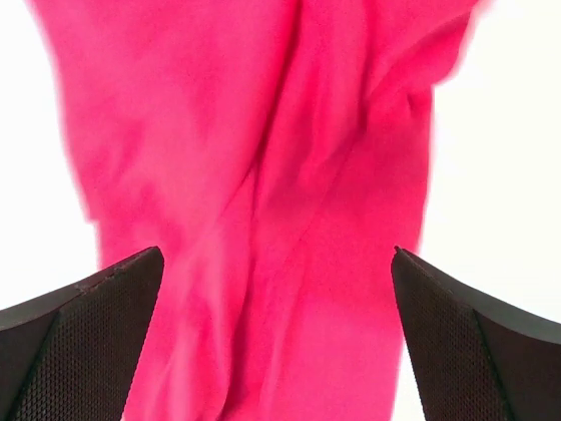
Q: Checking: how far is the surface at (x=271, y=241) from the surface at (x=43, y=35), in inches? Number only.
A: 7.2
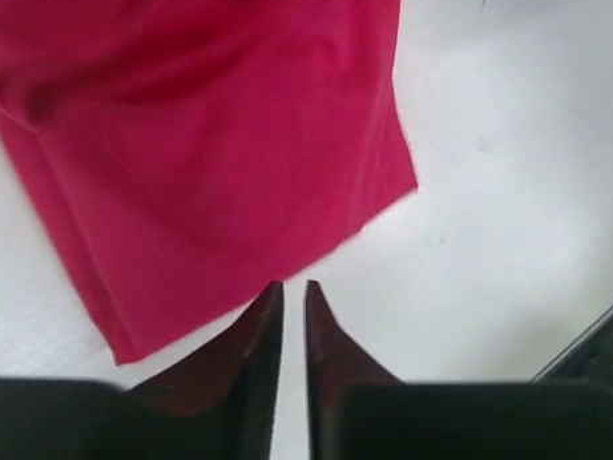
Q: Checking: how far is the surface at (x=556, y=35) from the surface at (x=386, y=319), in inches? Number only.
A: 9.5
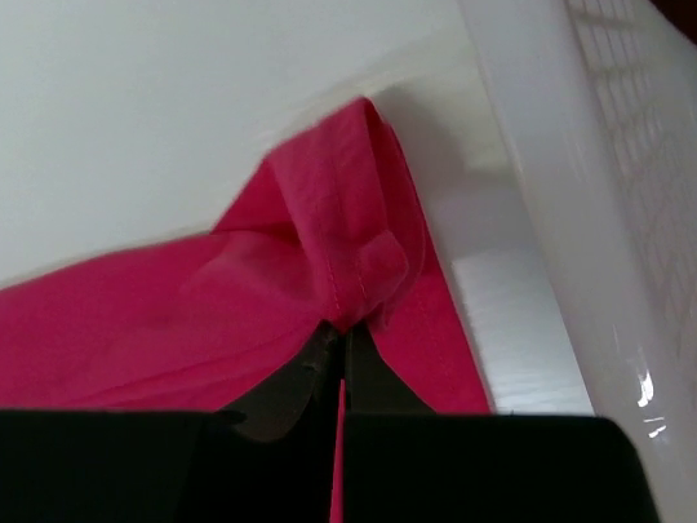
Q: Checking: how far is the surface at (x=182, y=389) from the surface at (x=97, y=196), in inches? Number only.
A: 4.2
